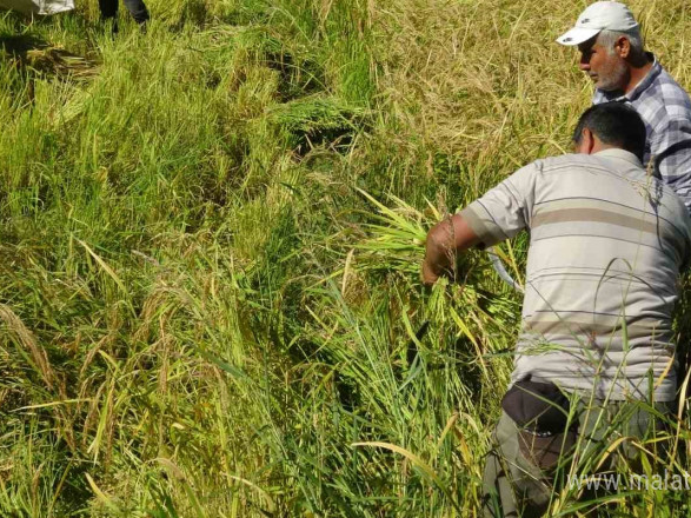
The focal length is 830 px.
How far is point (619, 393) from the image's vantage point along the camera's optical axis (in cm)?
200

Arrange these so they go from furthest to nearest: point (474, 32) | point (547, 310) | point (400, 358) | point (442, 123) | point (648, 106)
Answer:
point (474, 32), point (442, 123), point (648, 106), point (400, 358), point (547, 310)

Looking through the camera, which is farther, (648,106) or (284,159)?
(284,159)

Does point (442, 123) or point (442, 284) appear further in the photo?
point (442, 123)

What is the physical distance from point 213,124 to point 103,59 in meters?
1.29

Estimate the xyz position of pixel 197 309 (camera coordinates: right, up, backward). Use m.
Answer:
(-0.44, -0.15, -2.45)

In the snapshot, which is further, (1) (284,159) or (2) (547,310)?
(1) (284,159)

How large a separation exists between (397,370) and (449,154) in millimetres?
1315

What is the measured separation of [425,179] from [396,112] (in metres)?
0.83

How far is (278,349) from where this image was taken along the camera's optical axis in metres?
2.60

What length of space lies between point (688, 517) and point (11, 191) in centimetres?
296

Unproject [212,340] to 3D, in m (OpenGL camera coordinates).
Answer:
(-0.40, -0.25, -2.53)

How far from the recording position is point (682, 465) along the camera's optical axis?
6.63 ft

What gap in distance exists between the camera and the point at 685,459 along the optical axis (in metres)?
2.04

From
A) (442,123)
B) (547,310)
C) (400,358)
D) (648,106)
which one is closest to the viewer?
(547,310)

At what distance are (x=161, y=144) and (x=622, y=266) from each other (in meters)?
2.54

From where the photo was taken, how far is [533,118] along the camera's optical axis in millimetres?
3880

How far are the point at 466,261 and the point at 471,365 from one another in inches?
13.6

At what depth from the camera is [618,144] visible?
2288 millimetres

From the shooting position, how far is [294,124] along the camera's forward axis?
444 cm

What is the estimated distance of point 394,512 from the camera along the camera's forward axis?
186 centimetres

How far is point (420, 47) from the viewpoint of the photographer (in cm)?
489

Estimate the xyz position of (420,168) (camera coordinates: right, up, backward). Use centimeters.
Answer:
(31, 37, -342)
